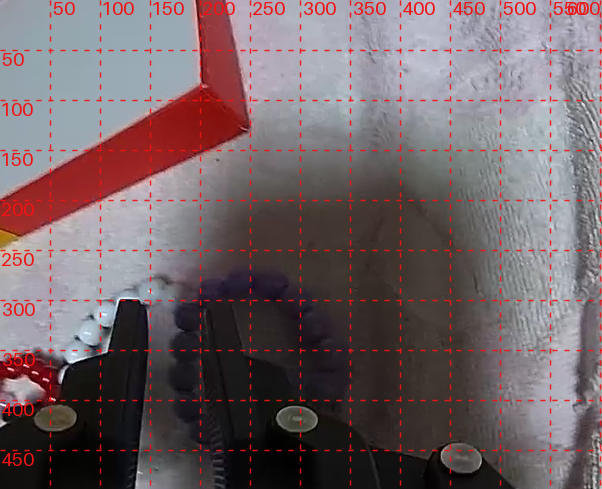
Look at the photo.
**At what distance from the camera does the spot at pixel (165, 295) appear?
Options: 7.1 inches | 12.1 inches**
7.1 inches

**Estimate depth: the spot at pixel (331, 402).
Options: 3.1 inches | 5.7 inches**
5.7 inches

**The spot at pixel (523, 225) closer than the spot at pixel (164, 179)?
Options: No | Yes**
Yes

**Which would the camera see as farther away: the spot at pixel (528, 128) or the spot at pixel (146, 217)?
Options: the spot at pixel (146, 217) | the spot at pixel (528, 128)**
the spot at pixel (146, 217)

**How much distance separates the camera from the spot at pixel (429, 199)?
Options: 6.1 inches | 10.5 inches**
6.1 inches

